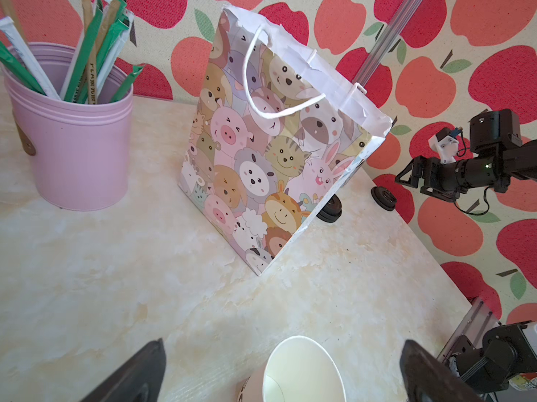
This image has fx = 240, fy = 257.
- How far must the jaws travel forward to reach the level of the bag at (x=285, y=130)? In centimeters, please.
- ~22.5 centimeters
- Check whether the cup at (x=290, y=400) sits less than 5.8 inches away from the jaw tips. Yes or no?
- no
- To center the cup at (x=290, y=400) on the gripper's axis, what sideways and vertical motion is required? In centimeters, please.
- right 1.4 centimeters / down 25.5 centimeters
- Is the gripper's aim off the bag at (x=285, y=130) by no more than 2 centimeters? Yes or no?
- no
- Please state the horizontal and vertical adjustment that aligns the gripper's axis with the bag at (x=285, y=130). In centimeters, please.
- right 0.8 centimeters / up 4.1 centimeters
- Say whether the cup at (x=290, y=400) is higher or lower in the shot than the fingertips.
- lower
